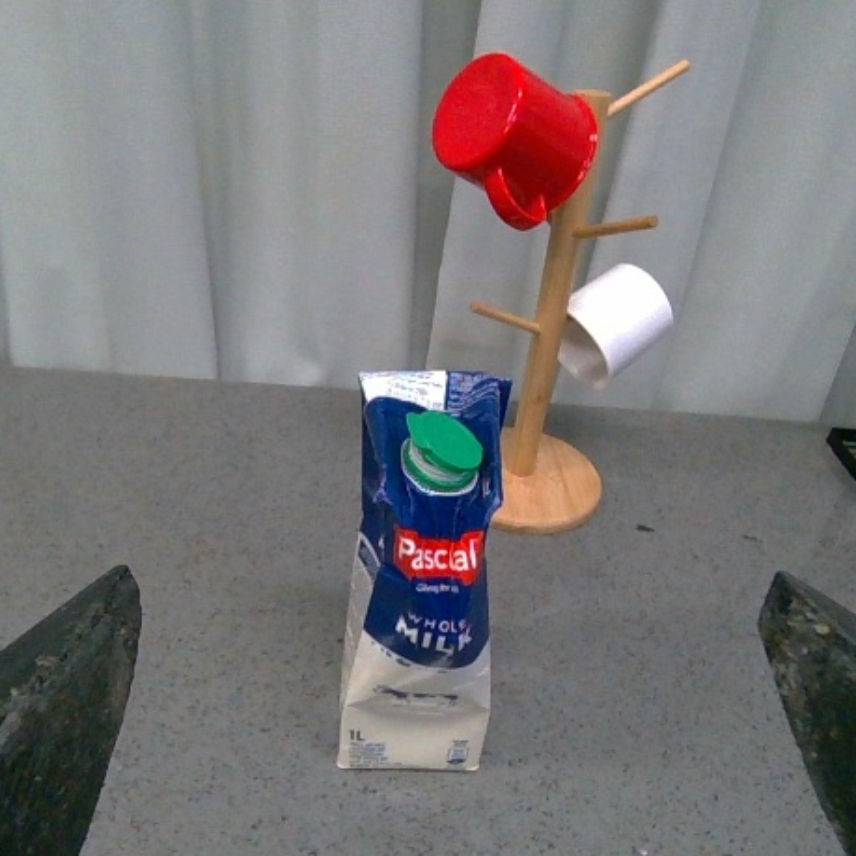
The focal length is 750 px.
Vertical direction of the green cap @ (444,455) from the red mug in the frame: down
Horizontal direction the red mug must be moved in the image to align with the gripper: left.
